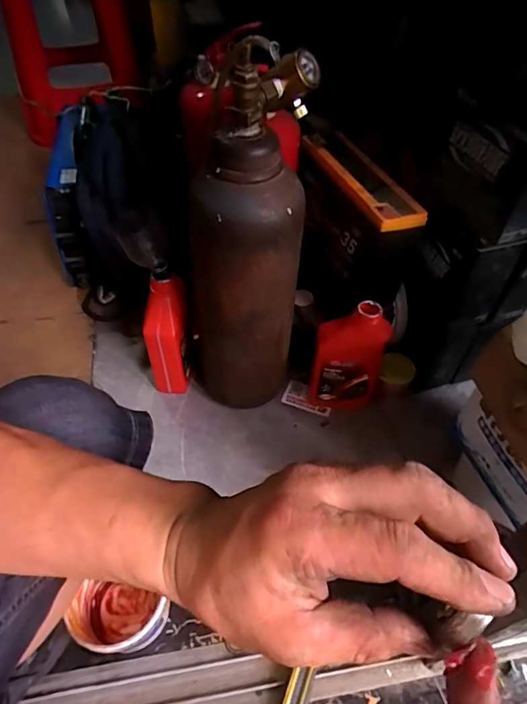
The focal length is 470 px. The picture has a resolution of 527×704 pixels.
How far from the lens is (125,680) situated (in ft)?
1.892

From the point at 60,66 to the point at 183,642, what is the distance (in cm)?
200.7

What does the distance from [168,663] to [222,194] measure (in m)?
0.580

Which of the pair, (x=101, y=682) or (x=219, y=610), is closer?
(x=219, y=610)

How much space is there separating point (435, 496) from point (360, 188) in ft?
1.861

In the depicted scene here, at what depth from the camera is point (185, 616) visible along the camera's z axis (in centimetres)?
62.6

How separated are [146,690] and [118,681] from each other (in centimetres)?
3.7

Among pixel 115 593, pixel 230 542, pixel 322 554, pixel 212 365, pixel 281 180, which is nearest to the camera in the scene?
pixel 322 554

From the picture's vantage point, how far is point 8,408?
350 millimetres

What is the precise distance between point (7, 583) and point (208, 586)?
21.0cm

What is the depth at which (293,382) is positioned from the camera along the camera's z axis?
87.3cm

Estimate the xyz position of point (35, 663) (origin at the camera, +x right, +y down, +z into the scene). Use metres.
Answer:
(-0.265, 0.363, 0.546)

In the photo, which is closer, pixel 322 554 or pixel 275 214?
pixel 322 554

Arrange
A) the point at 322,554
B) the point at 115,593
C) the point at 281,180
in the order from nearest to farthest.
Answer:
the point at 322,554 < the point at 281,180 < the point at 115,593

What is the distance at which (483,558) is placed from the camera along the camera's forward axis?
0.680ft

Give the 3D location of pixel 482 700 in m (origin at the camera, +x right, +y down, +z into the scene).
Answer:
(0.084, 0.133, 0.180)

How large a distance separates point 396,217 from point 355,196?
84 mm

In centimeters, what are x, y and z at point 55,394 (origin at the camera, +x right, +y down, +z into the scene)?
(-16.2, 3.3, 36.5)

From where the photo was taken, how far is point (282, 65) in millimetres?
534

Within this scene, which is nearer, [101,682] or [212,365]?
[101,682]

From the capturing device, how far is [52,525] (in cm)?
24.9

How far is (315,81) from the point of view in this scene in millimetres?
547

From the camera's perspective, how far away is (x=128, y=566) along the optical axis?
24.3cm
